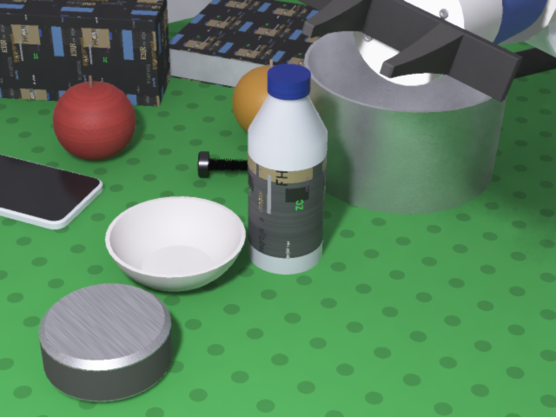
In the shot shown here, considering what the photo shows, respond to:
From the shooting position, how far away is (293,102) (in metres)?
0.699

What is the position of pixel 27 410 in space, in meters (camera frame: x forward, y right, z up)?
(0.642, -0.157, -0.127)

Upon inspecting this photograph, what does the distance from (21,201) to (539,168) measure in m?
0.442

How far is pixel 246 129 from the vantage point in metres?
0.910

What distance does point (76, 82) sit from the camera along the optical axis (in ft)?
3.179

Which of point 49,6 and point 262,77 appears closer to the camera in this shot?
point 262,77

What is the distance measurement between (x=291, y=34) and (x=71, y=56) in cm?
22.7

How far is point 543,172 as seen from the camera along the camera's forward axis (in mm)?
888

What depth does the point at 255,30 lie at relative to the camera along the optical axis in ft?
3.438

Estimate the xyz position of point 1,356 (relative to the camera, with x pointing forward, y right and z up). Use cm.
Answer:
(68.3, -18.5, -9.9)

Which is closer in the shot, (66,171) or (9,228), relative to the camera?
(9,228)

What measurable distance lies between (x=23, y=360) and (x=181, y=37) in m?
0.451

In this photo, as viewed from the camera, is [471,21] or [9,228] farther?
[9,228]

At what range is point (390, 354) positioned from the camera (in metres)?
0.691

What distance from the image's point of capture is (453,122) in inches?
30.96

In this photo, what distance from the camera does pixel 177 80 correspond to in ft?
3.358

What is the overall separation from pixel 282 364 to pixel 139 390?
97 millimetres
